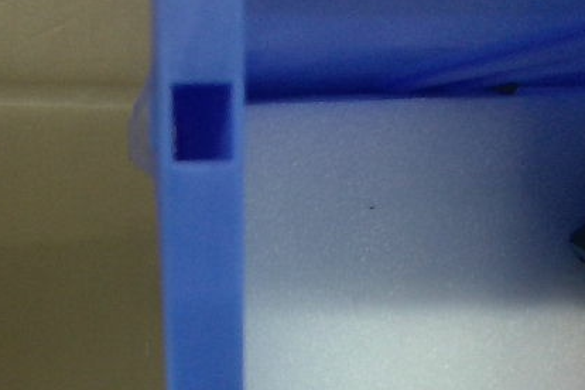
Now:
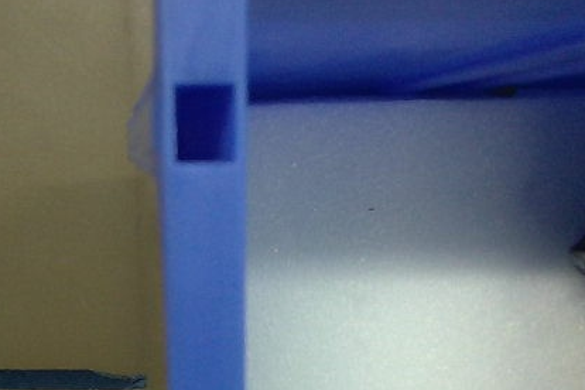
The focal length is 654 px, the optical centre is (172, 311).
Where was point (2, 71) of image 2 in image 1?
out of view
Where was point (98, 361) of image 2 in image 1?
out of view
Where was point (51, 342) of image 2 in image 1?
out of view
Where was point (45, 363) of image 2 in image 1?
out of view
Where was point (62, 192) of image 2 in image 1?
out of view
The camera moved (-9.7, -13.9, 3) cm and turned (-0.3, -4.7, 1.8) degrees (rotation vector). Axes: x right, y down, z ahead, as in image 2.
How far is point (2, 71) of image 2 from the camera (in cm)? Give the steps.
Same point in image 1: out of view, so can't triangulate
Depth by eye ~ 27.6 cm
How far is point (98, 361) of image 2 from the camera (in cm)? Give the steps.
Same point in image 1: out of view, so can't triangulate
Depth by eye ~ 30.0 cm
